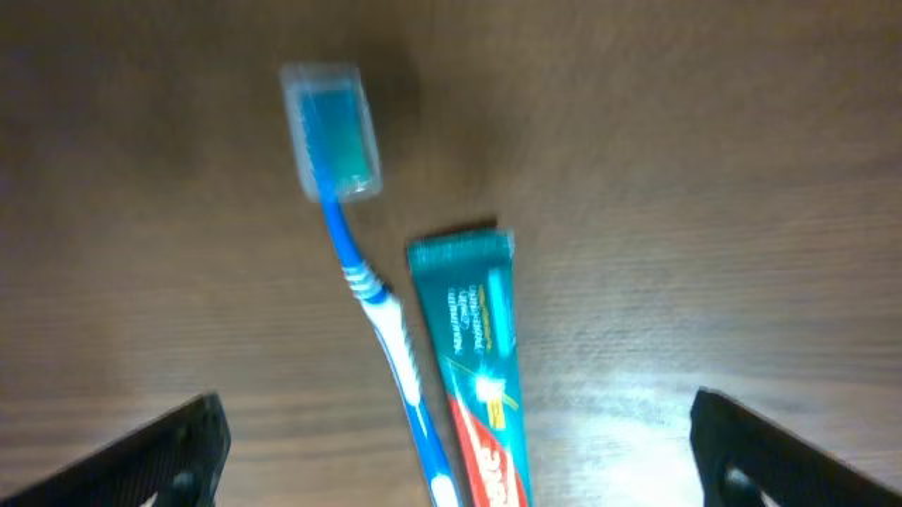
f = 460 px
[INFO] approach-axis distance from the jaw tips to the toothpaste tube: 2 in
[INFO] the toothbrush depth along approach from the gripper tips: 2 in
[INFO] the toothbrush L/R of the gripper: left
